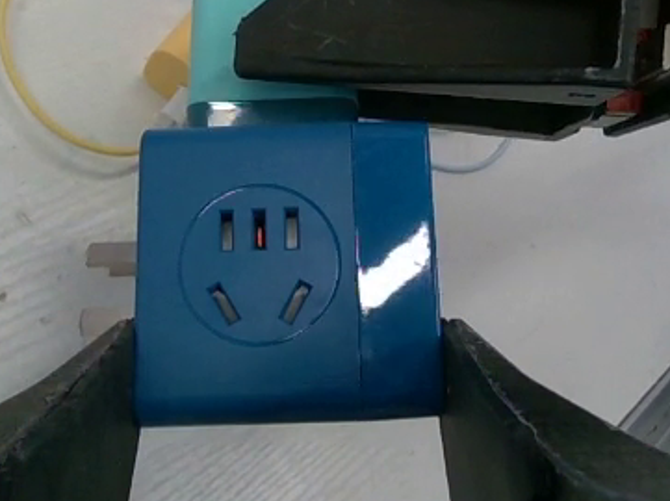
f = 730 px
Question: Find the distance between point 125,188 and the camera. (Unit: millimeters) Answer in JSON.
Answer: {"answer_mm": 275}

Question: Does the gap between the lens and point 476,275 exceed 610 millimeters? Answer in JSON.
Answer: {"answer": false}

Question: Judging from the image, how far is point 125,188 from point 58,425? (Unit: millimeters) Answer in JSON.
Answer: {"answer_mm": 188}

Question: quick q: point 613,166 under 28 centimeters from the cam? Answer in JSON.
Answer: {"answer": false}

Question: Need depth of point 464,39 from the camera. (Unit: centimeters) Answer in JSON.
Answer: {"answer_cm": 14.8}

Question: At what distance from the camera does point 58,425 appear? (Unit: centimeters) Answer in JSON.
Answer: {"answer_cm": 9.8}

